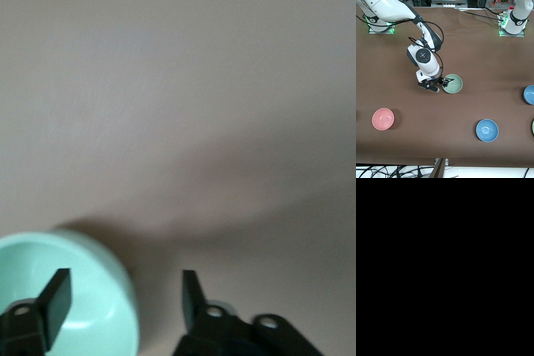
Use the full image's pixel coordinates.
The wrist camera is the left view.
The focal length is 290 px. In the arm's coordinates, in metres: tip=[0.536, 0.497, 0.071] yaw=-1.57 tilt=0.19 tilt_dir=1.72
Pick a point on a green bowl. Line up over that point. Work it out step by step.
Green bowl: pixel (4, 282)
Going straight down, the gripper lands at: (148, 240)
Error right in the image ≈ -0.115 m
Error up in the image ≈ -0.033 m
Image right, in the arm's axes = (cos(yaw), sin(yaw)) = (cos(-1.57), sin(-1.57)) = (0.001, -1.000)
Image up, in the arm's axes = (-sin(yaw), cos(yaw)) = (1.000, 0.001)
Move = error right × image right + error up × image up = -0.115 × (0.001, -1.000) + (-0.033) × (1.000, 0.001) = (-0.033, 0.115) m
Goal = tip + move = (0.536, 0.497) + (-0.033, 0.115) = (0.503, 0.612) m
Distance to move = √((-0.033)² + 0.115²) = 0.120 m
Lined up to begin with (within 0.02 m)? 0.120 ≥ 0.02, so no
